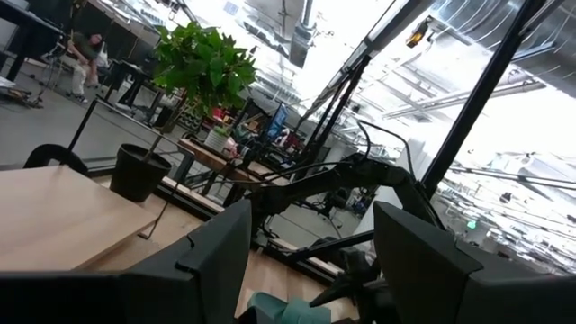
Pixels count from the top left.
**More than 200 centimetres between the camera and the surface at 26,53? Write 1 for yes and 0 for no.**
1

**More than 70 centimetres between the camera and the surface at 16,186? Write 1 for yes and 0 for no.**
0

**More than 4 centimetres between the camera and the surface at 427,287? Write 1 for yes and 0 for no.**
1

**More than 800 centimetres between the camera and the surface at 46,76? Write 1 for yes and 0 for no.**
0

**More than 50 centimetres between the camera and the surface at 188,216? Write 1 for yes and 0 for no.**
1

